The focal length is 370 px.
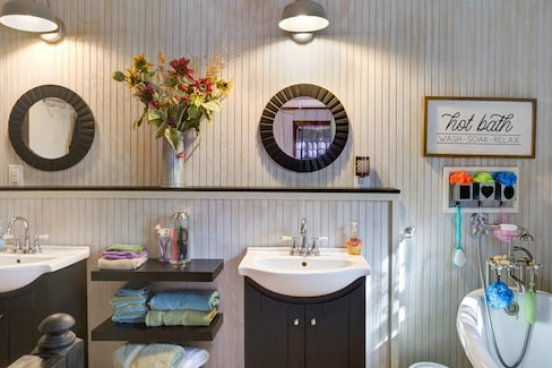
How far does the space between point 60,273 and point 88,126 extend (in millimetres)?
970

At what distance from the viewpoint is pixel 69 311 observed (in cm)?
228

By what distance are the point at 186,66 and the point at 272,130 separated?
662 millimetres

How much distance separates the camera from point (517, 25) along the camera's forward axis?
2.28 metres

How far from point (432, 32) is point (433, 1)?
0.21m

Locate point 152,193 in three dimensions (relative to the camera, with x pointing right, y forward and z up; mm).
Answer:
(-754, 2319, -52)

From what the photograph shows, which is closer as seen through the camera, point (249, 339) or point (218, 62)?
point (249, 339)

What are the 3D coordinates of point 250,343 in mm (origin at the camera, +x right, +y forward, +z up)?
(-133, 2058, -869)

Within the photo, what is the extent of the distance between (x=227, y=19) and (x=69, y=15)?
1085mm

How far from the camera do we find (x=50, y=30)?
2368 millimetres

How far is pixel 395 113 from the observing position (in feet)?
7.80

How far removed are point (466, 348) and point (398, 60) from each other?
1735mm

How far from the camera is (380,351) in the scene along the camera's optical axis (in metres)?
2.27

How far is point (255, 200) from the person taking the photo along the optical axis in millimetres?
2310

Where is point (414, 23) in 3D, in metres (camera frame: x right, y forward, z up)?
(0.93, 2.34, 1.07)

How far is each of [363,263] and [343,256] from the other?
0.17 meters

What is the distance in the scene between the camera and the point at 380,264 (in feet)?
7.36

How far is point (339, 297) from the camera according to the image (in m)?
1.98

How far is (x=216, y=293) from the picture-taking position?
2255mm
